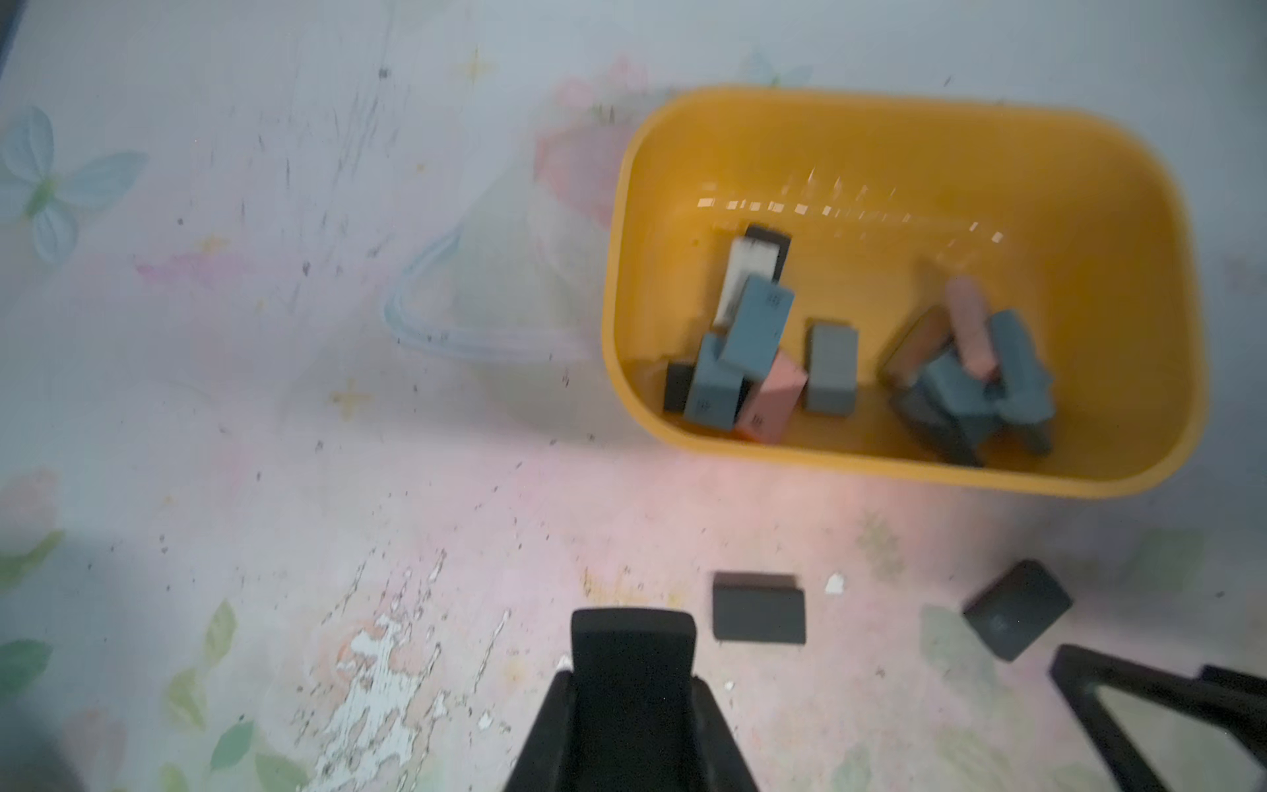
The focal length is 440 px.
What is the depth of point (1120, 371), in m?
0.200
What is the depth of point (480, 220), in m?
0.271
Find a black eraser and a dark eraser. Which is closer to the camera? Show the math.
Black eraser: at (759, 232), depth: about 24.2 cm
Dark eraser: at (1013, 612), depth: about 21.7 cm
Compare the depths: 21.7 < 24.2
Closer: dark eraser
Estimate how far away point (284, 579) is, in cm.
23.9
